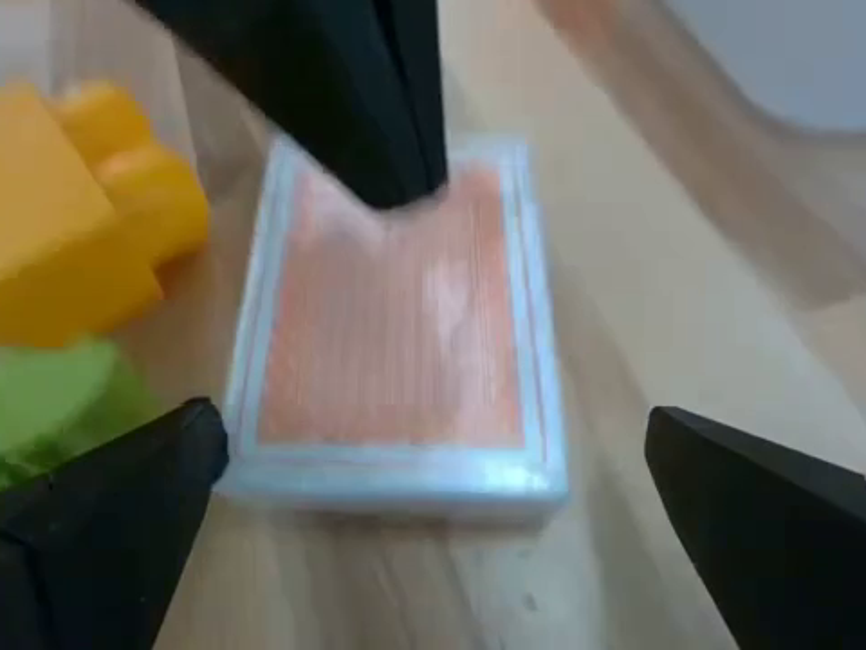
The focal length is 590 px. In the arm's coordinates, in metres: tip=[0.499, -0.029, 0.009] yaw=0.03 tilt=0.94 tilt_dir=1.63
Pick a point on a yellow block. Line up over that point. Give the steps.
Yellow block: at (53, 204)
Going straight down, the gripper lands at: (437, 434)
Gap right in the picture: about -0.082 m
Gap up in the picture: about 0.047 m
Picture right, in the arm's axes = (cos(yaw), sin(yaw)) = (cos(0.03), sin(0.03)) = (1.000, 0.030)
Picture up, in the arm's axes = (-sin(yaw), cos(yaw)) = (-0.030, 1.000)
Move = gap right * picture right + gap up * picture up = -0.082 * (1.000, 0.030) + 0.047 * (-0.030, 1.000) = (-0.083, 0.045) m
Target = tip + move = (0.499, -0.029) + (-0.083, 0.045) = (0.416, 0.016) m
Length of the move = sqrt((-0.083)^2 + 0.045^2) = 0.094 m
Lined up to begin with (within 0.02 m)? 0.094 >= 0.02, so no
